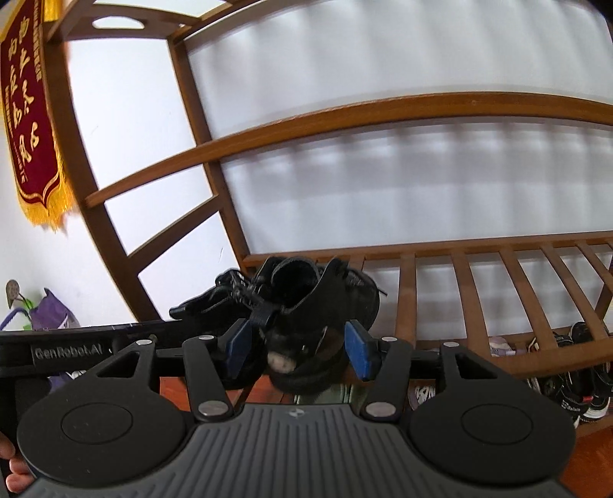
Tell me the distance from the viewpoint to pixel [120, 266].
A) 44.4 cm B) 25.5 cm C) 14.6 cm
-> B
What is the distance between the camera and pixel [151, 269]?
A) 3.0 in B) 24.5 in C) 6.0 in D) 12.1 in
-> B
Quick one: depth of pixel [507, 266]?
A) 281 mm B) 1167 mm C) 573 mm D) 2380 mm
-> A
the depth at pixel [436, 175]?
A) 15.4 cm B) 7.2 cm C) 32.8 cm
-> C
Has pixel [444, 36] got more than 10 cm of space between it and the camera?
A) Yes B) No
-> A
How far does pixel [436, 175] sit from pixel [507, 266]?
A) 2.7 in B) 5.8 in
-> B
